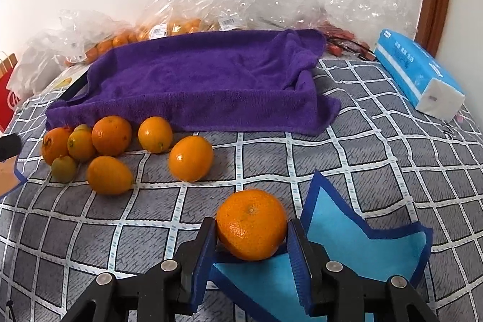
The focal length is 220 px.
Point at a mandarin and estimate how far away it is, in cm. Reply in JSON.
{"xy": [251, 224], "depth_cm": 10.2}
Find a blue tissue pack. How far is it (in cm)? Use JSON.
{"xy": [420, 74], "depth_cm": 19.6}
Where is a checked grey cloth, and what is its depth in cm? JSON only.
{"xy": [391, 157], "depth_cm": 15.3}
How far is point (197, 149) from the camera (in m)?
0.153
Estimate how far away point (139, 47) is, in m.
0.310
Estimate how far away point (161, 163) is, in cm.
17.3
